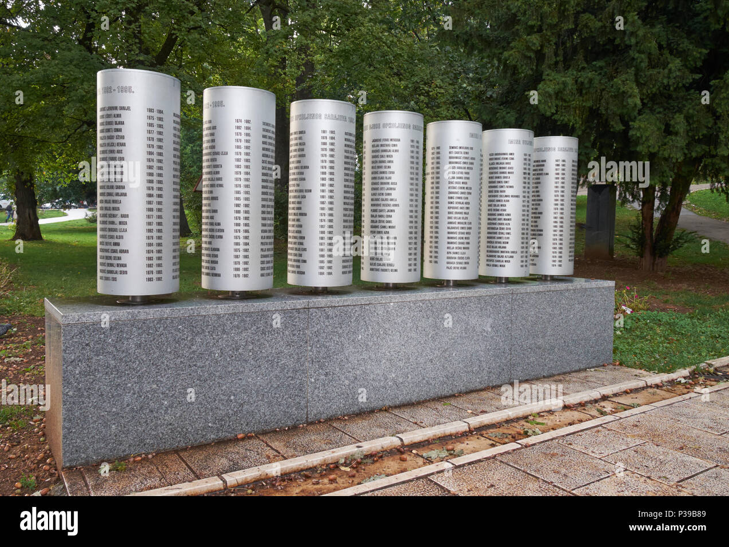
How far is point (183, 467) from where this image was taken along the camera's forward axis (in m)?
4.19

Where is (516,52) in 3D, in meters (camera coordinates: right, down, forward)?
(3.32, -4.85, 13.28)

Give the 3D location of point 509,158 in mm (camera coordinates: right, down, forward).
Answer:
(1623, -1293, 6793)

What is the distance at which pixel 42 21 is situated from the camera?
14.6 metres

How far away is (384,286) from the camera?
6.22 metres

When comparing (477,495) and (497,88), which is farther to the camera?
(497,88)

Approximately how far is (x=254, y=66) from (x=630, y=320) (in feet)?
37.4

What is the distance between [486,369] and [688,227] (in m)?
30.3

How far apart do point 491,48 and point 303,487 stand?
42.2 ft

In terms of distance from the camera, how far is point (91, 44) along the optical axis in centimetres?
1570

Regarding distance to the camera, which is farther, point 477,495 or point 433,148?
point 433,148

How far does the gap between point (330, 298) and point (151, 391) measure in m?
1.64

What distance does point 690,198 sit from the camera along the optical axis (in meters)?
36.8

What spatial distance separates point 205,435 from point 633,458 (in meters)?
3.27

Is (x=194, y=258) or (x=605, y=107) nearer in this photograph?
(x=605, y=107)

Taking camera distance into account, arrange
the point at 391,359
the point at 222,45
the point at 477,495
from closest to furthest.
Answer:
1. the point at 477,495
2. the point at 391,359
3. the point at 222,45

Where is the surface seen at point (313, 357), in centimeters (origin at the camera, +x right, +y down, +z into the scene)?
(-44, 72, 516)

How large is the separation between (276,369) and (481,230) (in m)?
3.32

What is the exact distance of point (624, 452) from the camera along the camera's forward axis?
15.5 feet

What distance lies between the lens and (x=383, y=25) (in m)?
16.9

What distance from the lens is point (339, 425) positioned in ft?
16.9

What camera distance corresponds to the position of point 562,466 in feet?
14.5

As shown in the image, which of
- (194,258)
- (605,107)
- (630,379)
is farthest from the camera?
(194,258)
